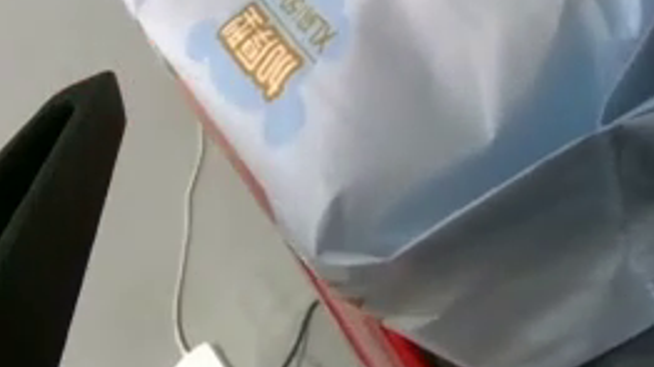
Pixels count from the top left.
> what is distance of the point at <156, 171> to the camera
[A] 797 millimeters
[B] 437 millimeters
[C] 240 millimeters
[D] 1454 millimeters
D
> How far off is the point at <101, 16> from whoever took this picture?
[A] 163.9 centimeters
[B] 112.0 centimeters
A
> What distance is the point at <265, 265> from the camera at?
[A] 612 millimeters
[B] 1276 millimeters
B
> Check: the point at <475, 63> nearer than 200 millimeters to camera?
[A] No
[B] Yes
B
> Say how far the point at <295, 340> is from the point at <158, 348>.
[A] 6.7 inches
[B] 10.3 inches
B
